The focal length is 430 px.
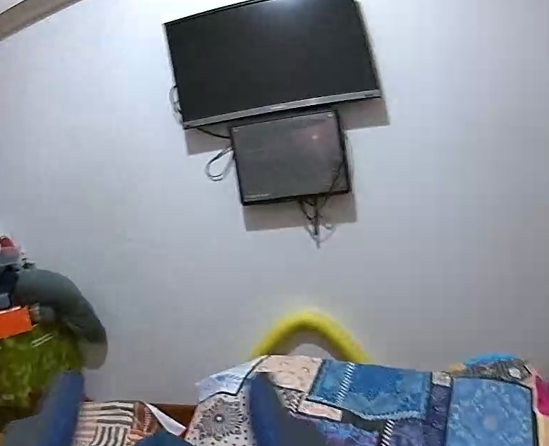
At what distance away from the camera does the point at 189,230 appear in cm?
161.6

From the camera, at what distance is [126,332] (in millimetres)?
1688

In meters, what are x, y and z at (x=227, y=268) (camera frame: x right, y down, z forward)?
(-0.176, 0.171, 1.609)

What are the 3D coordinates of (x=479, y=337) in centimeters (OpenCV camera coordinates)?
(80.8, 39.3, 149.4)

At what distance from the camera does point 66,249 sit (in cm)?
169.2

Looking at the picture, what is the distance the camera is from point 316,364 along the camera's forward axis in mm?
907

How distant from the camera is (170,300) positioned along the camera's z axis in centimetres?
165.1

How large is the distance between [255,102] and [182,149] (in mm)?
339

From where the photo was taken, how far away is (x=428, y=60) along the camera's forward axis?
4.685 feet

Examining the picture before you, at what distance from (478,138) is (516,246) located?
0.41m

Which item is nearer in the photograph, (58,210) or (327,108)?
(327,108)

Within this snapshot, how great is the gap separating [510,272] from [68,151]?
5.952 ft

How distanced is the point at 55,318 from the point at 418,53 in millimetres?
1712

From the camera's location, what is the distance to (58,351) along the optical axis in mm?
1534

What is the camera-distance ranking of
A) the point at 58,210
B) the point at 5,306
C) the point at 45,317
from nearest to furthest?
the point at 5,306, the point at 45,317, the point at 58,210

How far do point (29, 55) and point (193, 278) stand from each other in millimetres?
1261

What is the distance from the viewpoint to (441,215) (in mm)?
1476

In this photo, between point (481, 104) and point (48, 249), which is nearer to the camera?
point (481, 104)

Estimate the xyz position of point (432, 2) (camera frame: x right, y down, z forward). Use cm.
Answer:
(63.2, -81.3, 139.9)

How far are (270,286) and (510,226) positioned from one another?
0.94 metres

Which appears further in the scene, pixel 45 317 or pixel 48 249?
pixel 48 249

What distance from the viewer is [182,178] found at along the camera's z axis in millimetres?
1600

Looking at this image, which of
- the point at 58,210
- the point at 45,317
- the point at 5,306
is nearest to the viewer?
the point at 5,306
